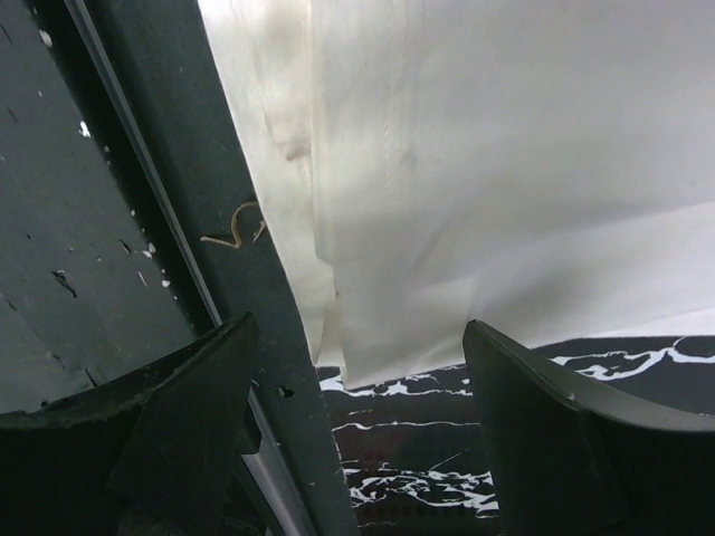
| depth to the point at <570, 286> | 14.4 cm |
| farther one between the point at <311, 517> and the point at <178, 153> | The point at <311, 517> |
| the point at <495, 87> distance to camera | 9.9 cm |
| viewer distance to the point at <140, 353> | 18.0 cm |
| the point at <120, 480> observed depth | 6.8 cm |
